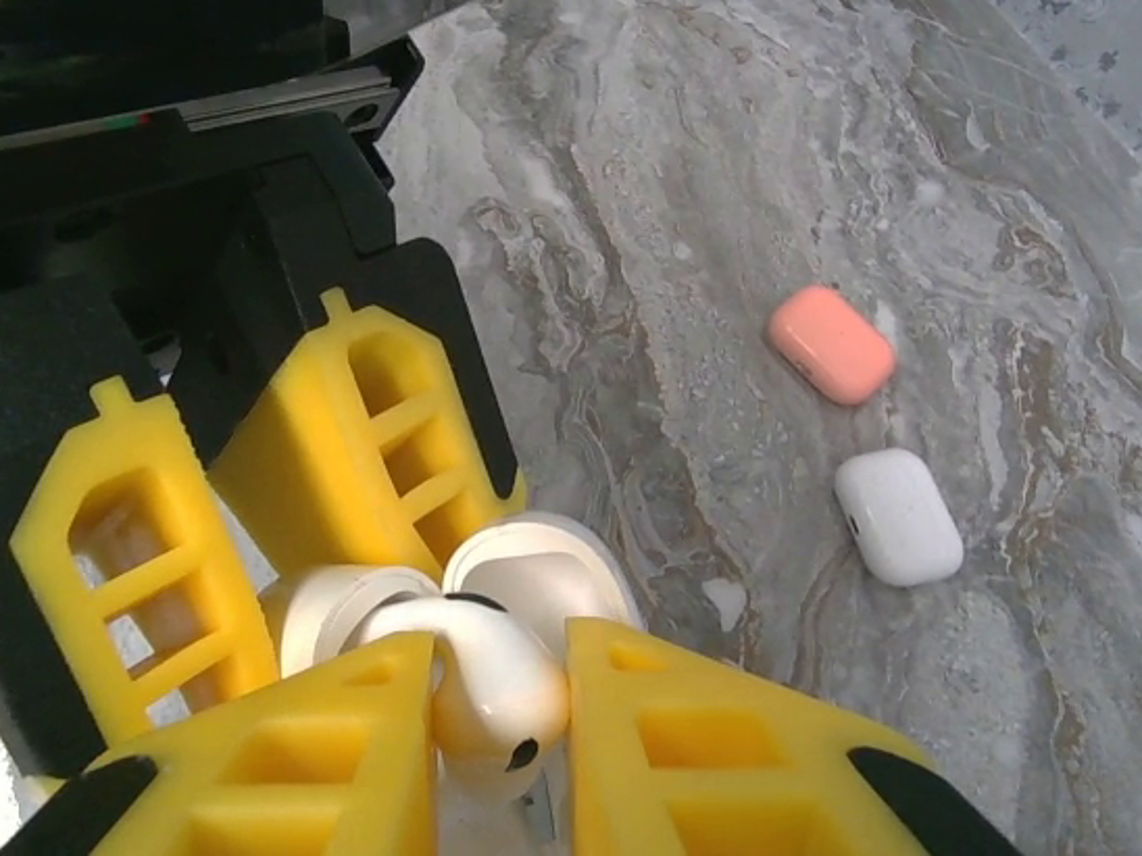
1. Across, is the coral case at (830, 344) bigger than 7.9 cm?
no
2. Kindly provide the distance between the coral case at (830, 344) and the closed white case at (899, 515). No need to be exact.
around 9 cm
